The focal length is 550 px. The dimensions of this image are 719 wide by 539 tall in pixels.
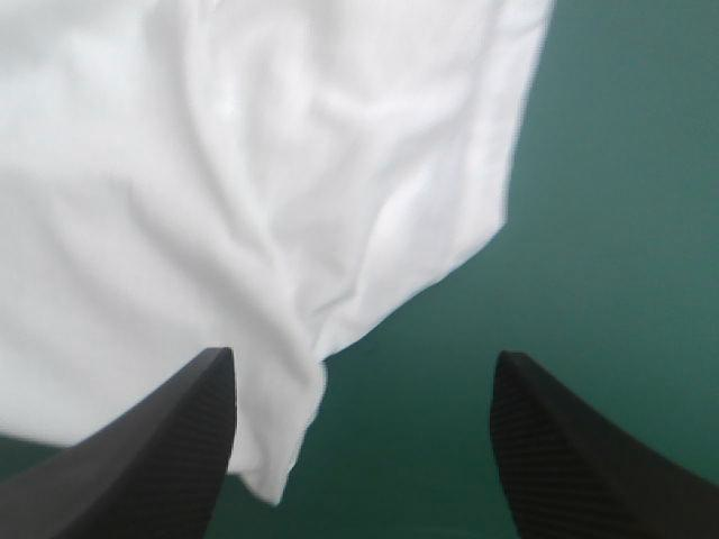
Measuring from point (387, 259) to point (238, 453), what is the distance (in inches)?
4.37

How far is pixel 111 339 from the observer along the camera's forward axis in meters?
0.24

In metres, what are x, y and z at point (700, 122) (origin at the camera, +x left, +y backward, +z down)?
(-0.136, -0.222, -0.048)

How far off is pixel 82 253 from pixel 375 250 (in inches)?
4.75

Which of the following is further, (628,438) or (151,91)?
(151,91)

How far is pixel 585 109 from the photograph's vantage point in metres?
0.22

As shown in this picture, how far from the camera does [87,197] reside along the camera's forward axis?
0.737ft

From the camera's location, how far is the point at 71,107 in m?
0.22

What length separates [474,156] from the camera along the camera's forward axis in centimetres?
22.3

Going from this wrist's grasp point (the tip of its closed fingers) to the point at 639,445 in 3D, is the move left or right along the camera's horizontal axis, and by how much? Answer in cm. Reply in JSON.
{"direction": "right", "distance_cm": 4.1}

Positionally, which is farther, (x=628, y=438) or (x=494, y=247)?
(x=494, y=247)

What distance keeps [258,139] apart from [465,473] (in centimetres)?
17.4

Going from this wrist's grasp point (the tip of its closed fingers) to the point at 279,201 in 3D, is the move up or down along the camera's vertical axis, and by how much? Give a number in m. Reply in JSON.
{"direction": "up", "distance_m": 0.049}

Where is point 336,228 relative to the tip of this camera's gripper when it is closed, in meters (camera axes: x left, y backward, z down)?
(0.010, -0.109, -0.038)

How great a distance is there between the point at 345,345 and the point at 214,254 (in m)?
0.07

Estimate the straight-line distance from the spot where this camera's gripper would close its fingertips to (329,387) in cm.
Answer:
12.9

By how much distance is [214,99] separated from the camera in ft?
0.71

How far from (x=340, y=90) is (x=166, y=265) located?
10.2 centimetres

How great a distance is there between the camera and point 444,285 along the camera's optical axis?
0.24 meters

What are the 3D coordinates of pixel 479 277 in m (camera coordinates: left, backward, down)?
(-0.052, -0.237, 0.015)

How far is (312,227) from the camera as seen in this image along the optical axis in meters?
0.23

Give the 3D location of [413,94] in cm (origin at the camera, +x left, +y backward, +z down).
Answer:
(-2.1, -21.3, -5.7)

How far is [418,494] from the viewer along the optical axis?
256mm
